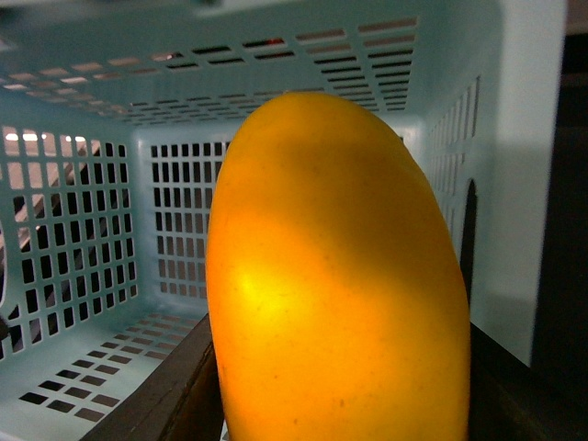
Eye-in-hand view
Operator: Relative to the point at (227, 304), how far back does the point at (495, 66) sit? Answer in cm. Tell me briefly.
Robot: Roughly 5 centimeters farther from the camera.
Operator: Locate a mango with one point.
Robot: (340, 277)
